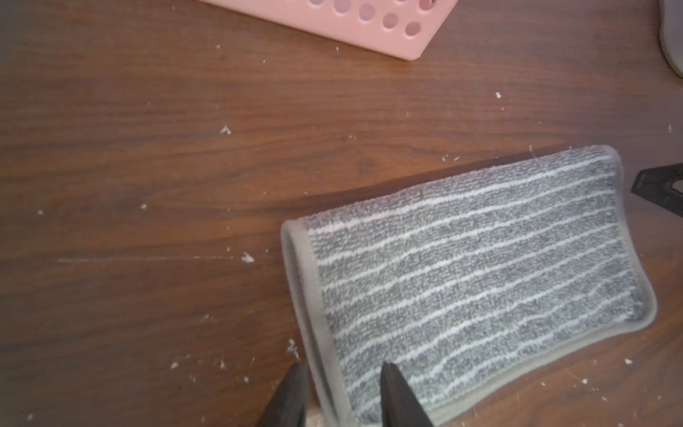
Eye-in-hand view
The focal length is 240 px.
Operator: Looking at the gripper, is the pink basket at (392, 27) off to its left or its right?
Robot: right
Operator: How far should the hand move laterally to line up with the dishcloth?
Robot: right by 7.6 cm
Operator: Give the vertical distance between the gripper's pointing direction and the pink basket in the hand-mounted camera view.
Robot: up by 12.2 cm
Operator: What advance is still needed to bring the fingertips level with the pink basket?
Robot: 12.0 cm
